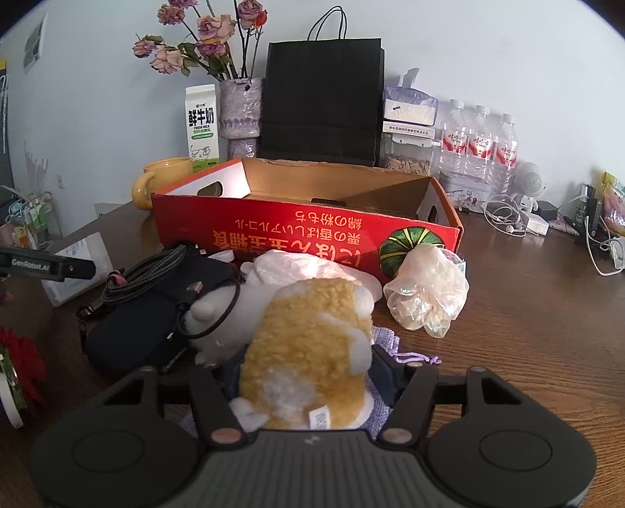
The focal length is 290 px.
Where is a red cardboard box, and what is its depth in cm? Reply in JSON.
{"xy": [356, 215], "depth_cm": 23.8}
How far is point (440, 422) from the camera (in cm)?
14.3
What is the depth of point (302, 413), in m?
0.096
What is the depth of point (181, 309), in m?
0.187
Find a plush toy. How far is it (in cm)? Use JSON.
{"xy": [309, 353], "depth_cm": 10.3}
